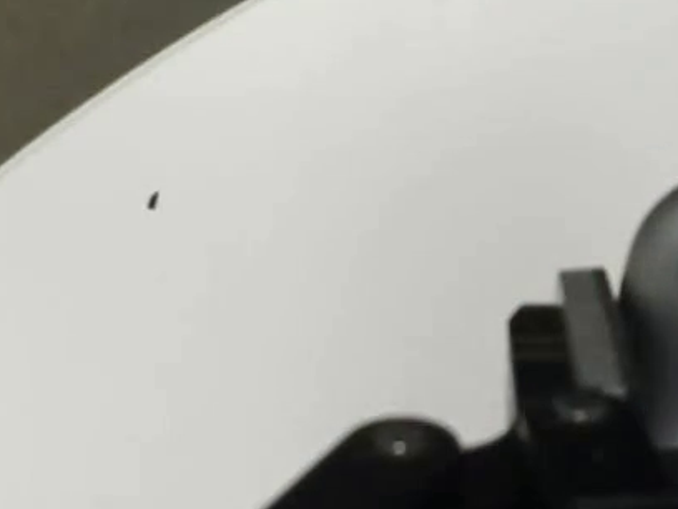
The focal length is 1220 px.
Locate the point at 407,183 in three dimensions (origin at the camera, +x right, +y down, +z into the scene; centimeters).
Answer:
(1.6, -1.6, 27.3)

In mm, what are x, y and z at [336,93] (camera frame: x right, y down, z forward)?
(0, -36, 276)

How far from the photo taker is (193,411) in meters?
0.28

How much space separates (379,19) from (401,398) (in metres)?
0.09

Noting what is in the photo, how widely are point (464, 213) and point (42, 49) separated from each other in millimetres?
797

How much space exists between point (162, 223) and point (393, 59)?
2.49 inches

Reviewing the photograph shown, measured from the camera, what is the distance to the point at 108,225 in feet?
0.91

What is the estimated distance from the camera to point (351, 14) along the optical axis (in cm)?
27.6

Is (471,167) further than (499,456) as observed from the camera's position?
Yes

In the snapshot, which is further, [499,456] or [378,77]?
[378,77]

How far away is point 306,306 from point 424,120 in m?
0.05

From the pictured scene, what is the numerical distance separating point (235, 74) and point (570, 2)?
0.255ft

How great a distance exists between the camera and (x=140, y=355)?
0.907 ft

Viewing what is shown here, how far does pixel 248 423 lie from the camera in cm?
27.4

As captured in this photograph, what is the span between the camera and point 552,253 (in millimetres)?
270

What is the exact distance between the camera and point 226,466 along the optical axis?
0.27 metres

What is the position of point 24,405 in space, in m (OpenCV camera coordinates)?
(-0.068, 0.033, 0.278)

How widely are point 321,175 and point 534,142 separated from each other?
0.05 m

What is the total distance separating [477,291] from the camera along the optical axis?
0.27m

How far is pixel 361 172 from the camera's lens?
0.900ft
